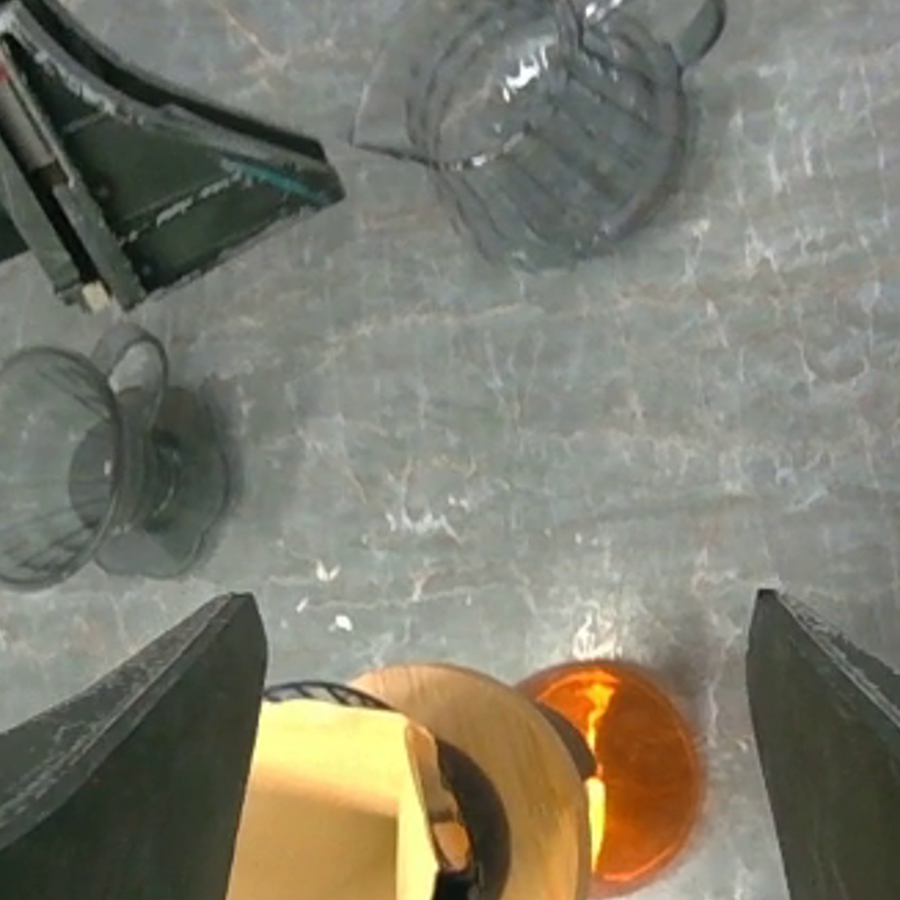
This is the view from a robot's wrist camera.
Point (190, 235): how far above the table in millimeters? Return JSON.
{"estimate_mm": 133}
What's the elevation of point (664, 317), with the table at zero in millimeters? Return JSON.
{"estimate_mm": 0}
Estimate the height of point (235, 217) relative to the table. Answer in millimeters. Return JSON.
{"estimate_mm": 123}
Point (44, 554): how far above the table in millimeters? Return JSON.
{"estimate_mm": 63}
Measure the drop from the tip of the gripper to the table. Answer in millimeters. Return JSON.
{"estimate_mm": 308}
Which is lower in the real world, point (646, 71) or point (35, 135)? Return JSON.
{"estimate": "point (646, 71)"}
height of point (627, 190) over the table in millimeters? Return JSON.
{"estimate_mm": 37}
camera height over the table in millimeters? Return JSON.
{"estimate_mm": 443}
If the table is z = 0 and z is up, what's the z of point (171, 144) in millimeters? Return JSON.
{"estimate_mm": 151}
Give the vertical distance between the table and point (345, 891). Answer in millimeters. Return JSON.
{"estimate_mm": 209}
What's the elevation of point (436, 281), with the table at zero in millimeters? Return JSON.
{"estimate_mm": 0}
